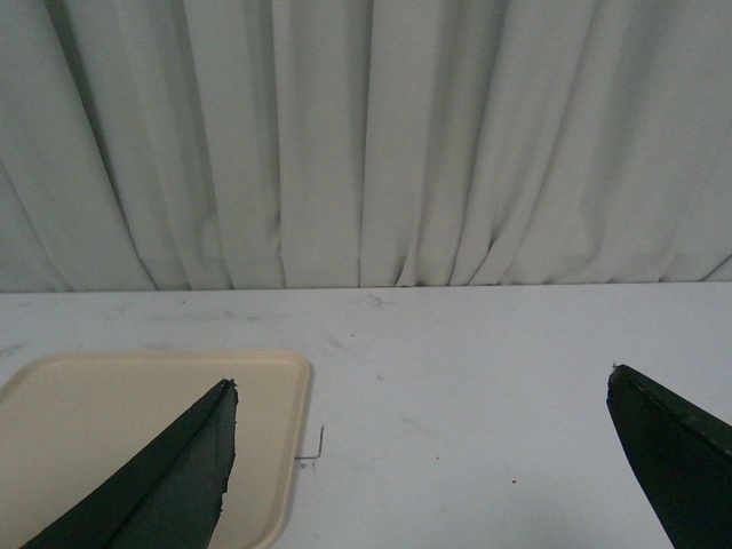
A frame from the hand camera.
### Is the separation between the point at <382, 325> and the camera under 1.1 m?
yes

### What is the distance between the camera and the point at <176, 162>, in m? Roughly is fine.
The point at <176, 162> sits about 0.51 m away.

